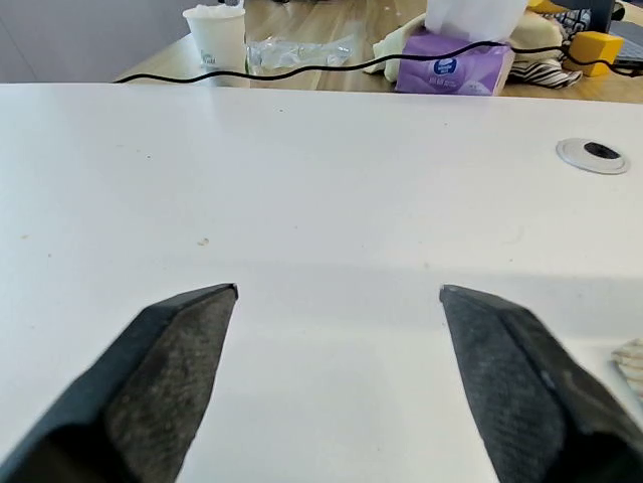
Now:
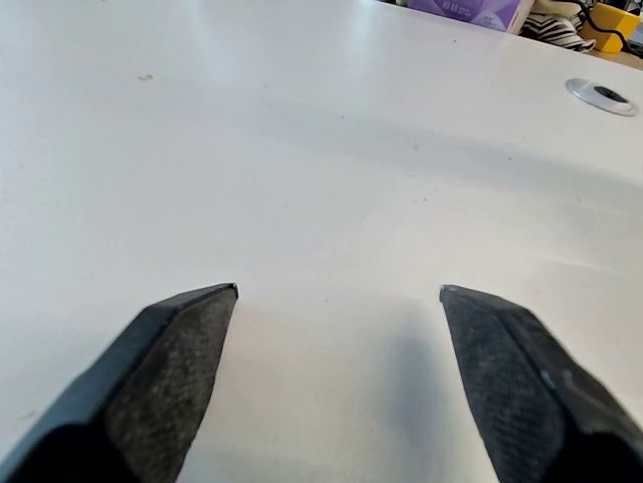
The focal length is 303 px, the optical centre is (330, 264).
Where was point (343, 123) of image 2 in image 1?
[360, 251]
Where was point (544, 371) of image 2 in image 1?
on the gripper
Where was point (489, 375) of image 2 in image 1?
on the gripper
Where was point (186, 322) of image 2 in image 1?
on the gripper
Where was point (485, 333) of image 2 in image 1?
on the gripper
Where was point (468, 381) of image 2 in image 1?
on the gripper
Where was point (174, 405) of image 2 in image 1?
on the gripper
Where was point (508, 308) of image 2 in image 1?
on the gripper
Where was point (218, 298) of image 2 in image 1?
on the gripper
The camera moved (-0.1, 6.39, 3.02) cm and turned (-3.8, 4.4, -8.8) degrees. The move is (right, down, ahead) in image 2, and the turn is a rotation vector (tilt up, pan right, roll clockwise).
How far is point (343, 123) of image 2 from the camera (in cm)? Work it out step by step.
Same point in image 1: (360, 251)
Lens distortion: small
Corrected for the turn = (360, 251) rotated by (3.8, -4.4, 8.8) degrees = (340, 234)
Shift in y = 234 − 123 = 111 px
Pixels from centre = 234 − 264 = -30 px
Depth = (focal length × move down − pixels from centre × move ahead) ÷ shift = (303 × 6.39 − (-30) × 3.02) ÷ 111 = (1936.17 − (-90.6)) ÷ 111 = 2026.77 ÷ 111 = 18.3 cm
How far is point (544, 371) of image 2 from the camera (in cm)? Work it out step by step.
Same point in image 1: it moves with the camera, so can't triangulate
Depth by eye ≈ 5.5 cm
